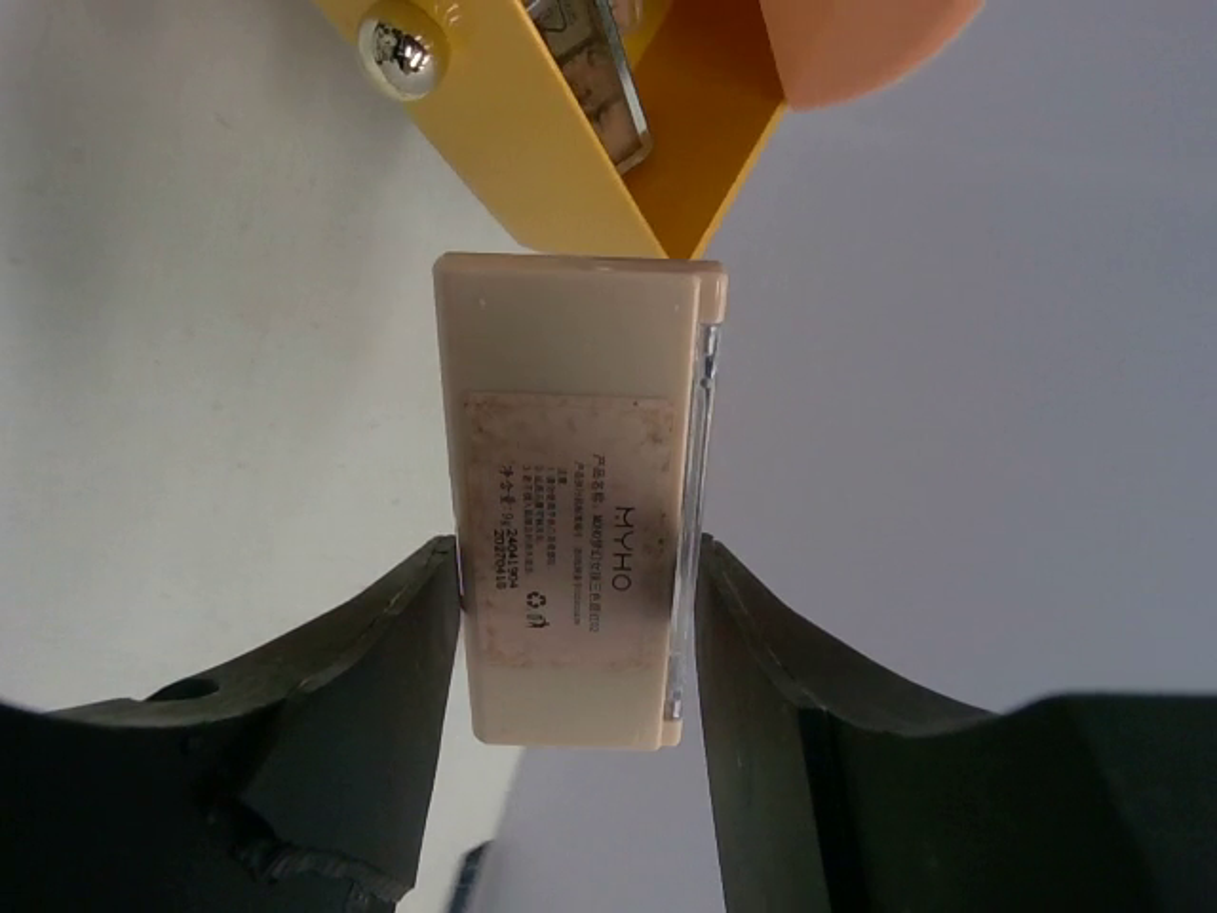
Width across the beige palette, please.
4.3 cm or so.
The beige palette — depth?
Estimated at 13.1 cm.
